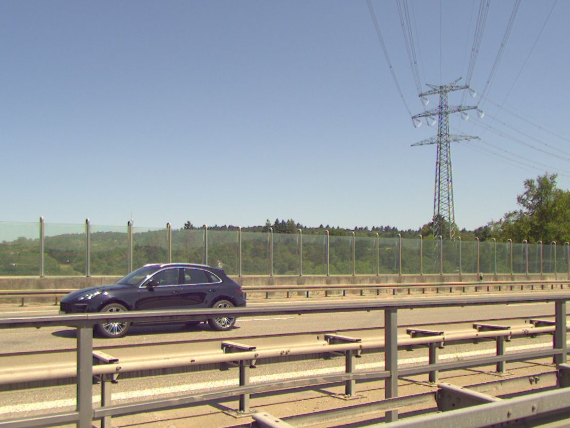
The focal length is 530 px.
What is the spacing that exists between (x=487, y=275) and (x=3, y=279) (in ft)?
108

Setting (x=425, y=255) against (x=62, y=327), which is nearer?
(x=62, y=327)

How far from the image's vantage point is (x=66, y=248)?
22580 mm

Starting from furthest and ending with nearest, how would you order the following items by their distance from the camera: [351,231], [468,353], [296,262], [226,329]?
[351,231] > [296,262] > [226,329] > [468,353]

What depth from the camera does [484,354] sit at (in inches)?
335

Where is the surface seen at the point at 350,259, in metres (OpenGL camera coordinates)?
(3.86, -2.66, -32.67)

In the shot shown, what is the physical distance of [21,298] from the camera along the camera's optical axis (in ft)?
68.8

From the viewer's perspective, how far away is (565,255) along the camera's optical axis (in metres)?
47.3

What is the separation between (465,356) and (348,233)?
24525 millimetres

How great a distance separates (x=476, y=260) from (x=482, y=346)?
103 ft

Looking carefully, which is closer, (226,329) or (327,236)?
(226,329)

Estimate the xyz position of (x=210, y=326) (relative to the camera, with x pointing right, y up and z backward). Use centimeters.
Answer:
(-183, -263, -1277)

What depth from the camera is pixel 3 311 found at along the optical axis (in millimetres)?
17413

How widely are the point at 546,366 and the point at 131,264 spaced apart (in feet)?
64.1

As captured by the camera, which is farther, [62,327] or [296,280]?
[296,280]

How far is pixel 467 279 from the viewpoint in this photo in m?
37.2

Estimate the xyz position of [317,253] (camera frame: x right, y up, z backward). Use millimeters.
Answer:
(1796, -2207, -31439)

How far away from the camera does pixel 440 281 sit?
3546cm

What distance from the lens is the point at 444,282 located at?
3572cm

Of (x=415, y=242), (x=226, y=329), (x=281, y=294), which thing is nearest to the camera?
(x=226, y=329)

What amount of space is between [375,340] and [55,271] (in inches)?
762

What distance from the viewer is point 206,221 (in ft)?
87.5

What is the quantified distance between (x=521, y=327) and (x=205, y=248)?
66.6 feet
